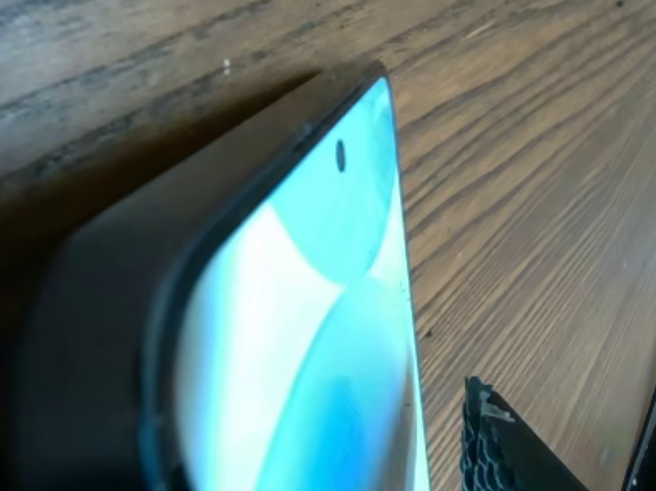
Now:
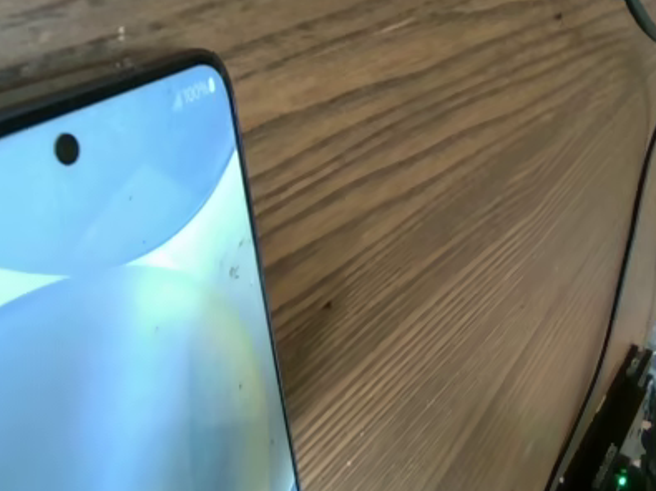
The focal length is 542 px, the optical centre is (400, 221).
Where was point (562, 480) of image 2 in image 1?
[635, 482]
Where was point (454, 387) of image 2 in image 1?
[540, 401]
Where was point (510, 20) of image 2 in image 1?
[579, 12]
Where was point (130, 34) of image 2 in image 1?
[236, 65]
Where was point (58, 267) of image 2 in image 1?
moved
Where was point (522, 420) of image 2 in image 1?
[599, 426]
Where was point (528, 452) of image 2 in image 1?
[605, 457]
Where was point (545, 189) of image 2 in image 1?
[613, 186]
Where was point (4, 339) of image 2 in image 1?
moved
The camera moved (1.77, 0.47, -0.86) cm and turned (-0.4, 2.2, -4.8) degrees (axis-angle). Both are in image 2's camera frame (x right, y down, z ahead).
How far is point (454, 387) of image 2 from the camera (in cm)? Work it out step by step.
Same point in image 1: (540, 401)
Lens distortion: small
With the camera's turn undone = (540, 401) rotated by (0.4, -2.2, 4.8) degrees = (503, 405)
Disparity in x = 503 − 454 = 49 px
Pixels from centre = 503 − 400 = 103 px
Depth = (focal length × move right − pixels from centre × move ahead) / disparity = (542 × 1.77 − 103 × (-0.86)) / 49 = (959.34 − (-88.58)) / 49 = 1047.92 / 49 = 21.4 cm
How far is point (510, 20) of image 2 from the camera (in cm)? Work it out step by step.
Same point in image 1: (579, 12)
Lens distortion: small
With the camera's turn undone = (579, 12) rotated by (0.4, -2.2, 4.8) degrees = (573, 25)
Disparity in x = 573 − 510 = 63 px
Pixels from centre = 573 − 400 = 173 px
Depth = (focal length × move right − pixels from centre × move ahead) / disparity = (542 × 1.77 − 173 × (-0.86)) / 63 = (959.34 − (-148.78)) / 63 = 1108.12 / 63 = 17.6 cm
